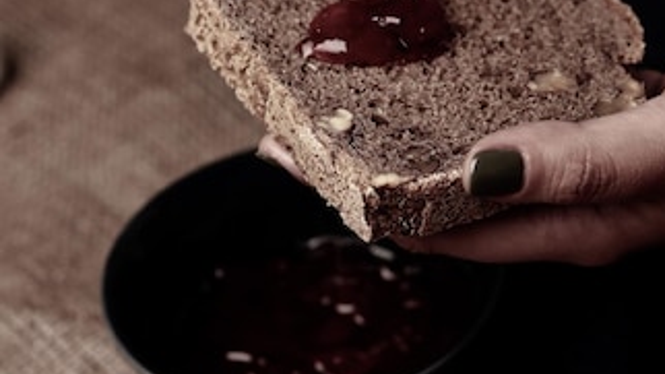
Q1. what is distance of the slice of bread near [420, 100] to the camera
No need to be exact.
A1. 25in

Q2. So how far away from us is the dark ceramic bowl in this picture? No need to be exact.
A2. 26in

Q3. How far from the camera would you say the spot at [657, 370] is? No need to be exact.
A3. 27in

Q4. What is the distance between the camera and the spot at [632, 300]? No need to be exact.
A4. 27in

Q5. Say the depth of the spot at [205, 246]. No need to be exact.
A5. 27in

